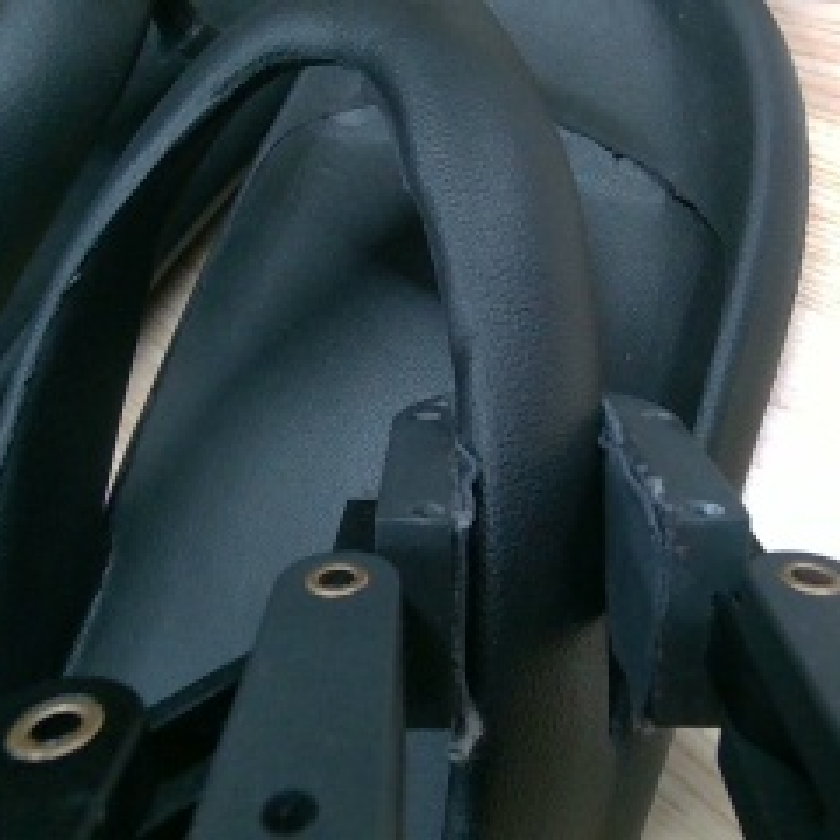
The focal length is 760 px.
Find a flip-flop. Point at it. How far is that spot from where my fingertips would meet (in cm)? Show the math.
Where the fingertips would meet: pixel (527, 463), depth ~ 11.2 cm
Flip-flop: pixel (117, 579), depth ~ 17.6 cm
Ahead = object depth - fingertip depth = 17.6 - 11.2 = 6.4 cm
Right of the fingertips ~ -9.0 cm
Down from the fingertips ~ 3.1 cm
Distance = sqrt(ahead**2 + right**2 + down**2) = sqrt(6.4**2 + (-9.0)**2 + 3.1**2) = 11.5 cm
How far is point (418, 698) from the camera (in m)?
0.077
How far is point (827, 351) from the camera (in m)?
0.136
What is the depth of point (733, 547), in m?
0.073
